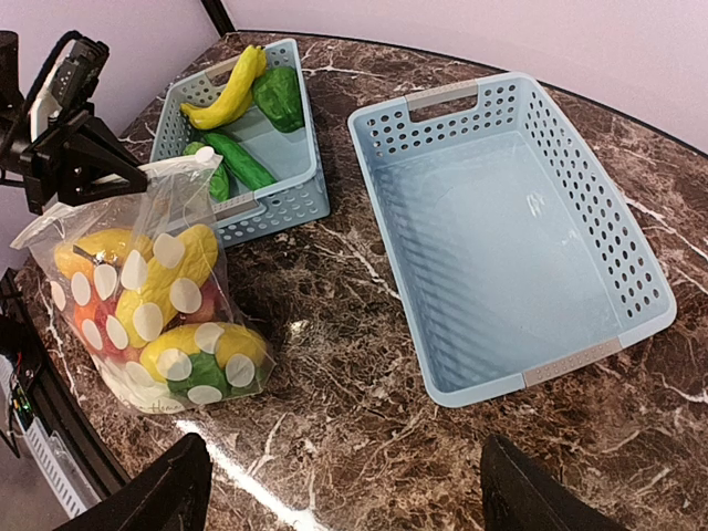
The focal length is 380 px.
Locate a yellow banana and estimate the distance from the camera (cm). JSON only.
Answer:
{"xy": [227, 94], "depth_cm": 46.0}

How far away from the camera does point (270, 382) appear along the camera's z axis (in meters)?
0.349

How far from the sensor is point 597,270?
31.4cm

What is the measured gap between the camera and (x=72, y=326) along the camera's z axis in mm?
291

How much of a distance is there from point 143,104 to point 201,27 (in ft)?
0.759

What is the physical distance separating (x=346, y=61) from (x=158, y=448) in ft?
1.962

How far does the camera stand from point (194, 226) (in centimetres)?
29.5

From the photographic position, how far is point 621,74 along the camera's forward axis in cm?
36.5

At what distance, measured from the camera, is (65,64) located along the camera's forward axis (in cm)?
18.9

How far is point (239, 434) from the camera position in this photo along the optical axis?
33.2 cm

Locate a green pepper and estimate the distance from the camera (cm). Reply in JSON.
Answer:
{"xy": [279, 94], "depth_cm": 45.3}

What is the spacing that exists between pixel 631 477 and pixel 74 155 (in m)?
0.539

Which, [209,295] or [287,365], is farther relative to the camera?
[287,365]

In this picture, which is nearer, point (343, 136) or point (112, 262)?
point (112, 262)

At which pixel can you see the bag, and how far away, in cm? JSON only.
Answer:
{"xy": [155, 299], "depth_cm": 26.2}

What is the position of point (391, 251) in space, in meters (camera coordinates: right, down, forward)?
(0.036, -0.011, 0.286)

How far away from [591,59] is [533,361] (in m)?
0.402

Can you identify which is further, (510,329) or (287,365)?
(287,365)

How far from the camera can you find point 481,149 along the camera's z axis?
0.407 m

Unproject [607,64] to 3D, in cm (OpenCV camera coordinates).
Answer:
(34.9, -26.6, 36.7)
